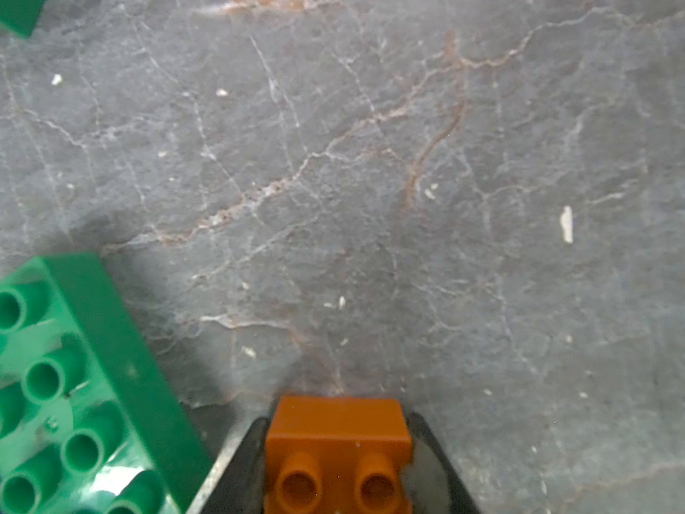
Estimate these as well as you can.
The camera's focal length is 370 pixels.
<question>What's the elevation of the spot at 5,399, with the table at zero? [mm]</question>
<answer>It's 21 mm up.</answer>
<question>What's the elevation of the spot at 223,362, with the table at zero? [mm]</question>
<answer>Its height is 0 mm.</answer>
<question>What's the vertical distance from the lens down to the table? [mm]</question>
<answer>It's 99 mm up.</answer>
